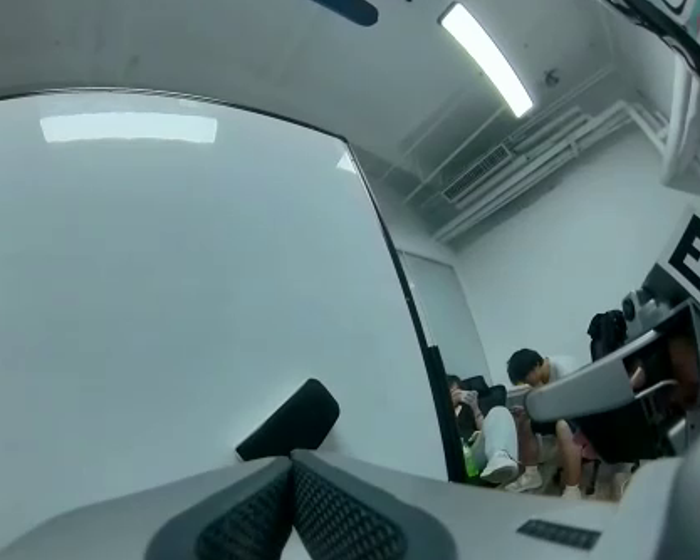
**Which one is closer up, point (467, 203) or point (73, 255)?**
Point (73, 255).

**How far away does point (178, 418) sit from the point where this was shot?**
0.168 m.

**I'm checking: point (408, 205) further than 7 m from the camera?**
No.

**camera to point (64, 354) distance pls**
0.129 m.

**Range to point (168, 166)?**
0.301 m.

**what depth is point (428, 262) at**
3.320 m.

